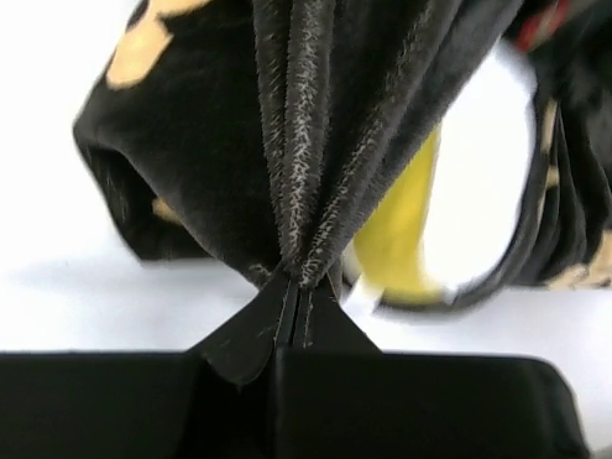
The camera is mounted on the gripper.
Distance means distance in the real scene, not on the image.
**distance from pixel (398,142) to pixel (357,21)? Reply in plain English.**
38 mm or so.

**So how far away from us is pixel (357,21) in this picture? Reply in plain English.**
About 141 mm from the camera.

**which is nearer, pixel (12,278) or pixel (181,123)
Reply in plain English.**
Pixel (181,123).

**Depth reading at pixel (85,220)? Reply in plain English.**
About 292 mm.

